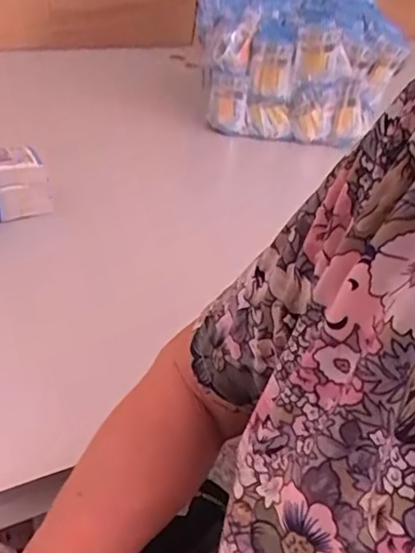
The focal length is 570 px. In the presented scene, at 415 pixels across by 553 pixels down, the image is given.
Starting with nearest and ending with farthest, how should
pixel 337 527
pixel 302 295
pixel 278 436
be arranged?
pixel 337 527 < pixel 278 436 < pixel 302 295

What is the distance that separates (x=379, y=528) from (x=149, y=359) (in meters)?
0.811

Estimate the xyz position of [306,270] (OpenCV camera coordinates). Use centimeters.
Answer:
(4.9, -0.3, 28.9)

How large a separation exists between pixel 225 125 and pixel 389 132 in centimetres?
76.5

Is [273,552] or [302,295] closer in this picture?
[273,552]

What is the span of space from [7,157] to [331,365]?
549mm

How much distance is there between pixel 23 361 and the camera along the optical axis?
0.836 meters

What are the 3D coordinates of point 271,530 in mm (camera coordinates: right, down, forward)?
(28, 112, 248)

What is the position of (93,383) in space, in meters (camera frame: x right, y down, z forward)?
(-0.191, 0.180, 0.944)

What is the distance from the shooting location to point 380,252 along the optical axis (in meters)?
0.237

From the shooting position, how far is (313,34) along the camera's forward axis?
885 millimetres

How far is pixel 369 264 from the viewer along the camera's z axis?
0.240m

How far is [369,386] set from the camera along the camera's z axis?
22.9cm

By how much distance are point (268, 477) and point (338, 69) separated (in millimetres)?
813

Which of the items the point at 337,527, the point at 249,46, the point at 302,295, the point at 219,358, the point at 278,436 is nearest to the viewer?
the point at 337,527

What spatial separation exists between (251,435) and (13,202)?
49.8 centimetres

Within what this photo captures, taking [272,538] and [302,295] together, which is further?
[302,295]

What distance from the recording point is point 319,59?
0.922m

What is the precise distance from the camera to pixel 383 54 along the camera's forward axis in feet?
3.031

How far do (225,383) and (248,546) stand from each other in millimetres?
102

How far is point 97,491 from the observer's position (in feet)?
1.104

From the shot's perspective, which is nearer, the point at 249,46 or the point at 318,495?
the point at 318,495

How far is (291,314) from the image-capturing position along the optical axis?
29.4 centimetres
